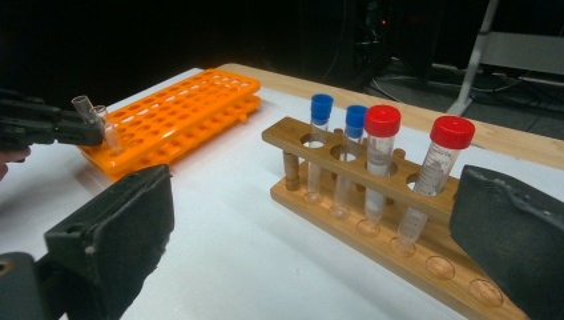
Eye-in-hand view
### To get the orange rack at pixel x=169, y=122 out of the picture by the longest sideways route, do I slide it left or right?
right

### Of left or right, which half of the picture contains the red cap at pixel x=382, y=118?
right

